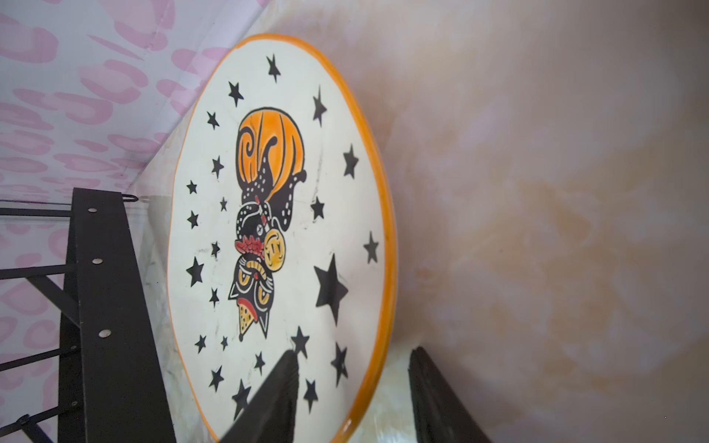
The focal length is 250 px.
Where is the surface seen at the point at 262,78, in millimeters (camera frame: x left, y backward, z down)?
(50, -139, -76)

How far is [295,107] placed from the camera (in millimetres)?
125

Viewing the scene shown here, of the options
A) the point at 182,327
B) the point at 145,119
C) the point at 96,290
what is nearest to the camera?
the point at 182,327

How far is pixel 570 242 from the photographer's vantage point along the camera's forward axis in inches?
2.78

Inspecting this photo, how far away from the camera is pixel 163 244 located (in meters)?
0.306

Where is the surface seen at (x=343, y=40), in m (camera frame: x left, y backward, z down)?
(0.004, -0.128, -0.089)

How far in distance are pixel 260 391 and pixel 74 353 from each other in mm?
601

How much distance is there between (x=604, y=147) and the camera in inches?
2.63

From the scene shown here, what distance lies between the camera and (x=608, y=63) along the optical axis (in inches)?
2.63

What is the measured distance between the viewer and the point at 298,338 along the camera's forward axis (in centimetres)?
12.5

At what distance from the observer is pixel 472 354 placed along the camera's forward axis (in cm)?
8.6

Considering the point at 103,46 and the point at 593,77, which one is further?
the point at 103,46

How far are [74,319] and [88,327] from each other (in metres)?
0.020

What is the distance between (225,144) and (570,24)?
188mm

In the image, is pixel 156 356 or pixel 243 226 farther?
pixel 156 356

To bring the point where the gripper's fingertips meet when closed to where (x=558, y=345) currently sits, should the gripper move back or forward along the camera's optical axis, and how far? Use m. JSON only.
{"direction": "back", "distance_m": 0.023}

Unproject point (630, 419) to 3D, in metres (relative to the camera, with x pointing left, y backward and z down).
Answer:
(-0.071, -0.062, 0.046)

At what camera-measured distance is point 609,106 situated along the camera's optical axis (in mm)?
67

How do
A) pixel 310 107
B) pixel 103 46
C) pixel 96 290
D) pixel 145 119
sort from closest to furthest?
pixel 310 107 < pixel 103 46 < pixel 96 290 < pixel 145 119

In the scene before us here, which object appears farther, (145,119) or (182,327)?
(145,119)

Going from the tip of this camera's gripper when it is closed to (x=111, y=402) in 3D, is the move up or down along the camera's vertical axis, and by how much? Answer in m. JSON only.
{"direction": "down", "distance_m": 0.085}

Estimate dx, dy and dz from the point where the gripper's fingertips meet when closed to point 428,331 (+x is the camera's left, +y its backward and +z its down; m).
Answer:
(-0.030, -0.001, -0.011)

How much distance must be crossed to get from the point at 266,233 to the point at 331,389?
0.088 m

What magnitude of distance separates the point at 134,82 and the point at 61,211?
528mm

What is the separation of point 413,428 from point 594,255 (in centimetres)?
8.6

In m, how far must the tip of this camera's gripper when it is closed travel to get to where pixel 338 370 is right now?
0.007

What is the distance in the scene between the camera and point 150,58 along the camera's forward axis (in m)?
0.246
